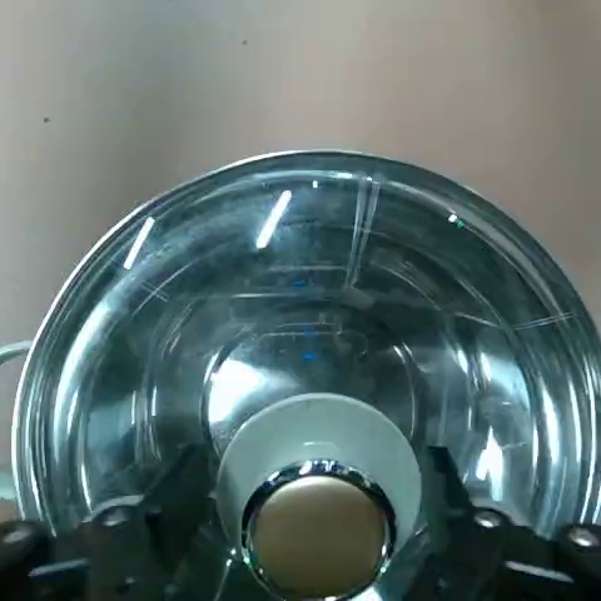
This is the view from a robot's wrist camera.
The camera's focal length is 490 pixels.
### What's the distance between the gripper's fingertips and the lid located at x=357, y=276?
Around 82 millimetres.

